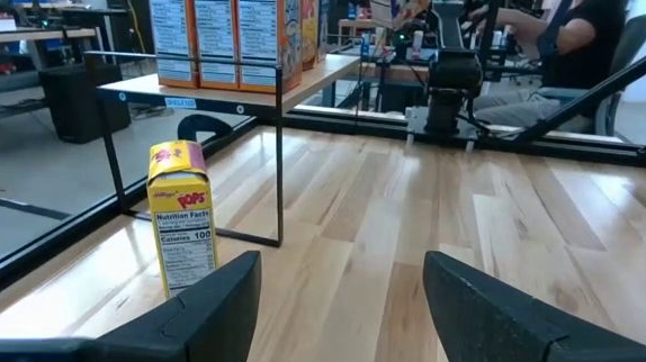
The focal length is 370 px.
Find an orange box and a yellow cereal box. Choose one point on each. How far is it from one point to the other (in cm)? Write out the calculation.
Orange box: pixel (268, 17), depth ≈ 31.9 cm
Yellow cereal box: pixel (178, 183), depth ≈ 23.9 cm
Offset across the image ≈ 15.9 cm
Depth offset = 31.9 − 23.9 = 8.0 cm
Distance = √(offset across the image² + depth offset²) = √(15.9² + 8.0²) = 17.8 cm
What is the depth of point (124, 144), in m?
3.147
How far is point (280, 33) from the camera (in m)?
0.325
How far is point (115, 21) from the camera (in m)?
3.540
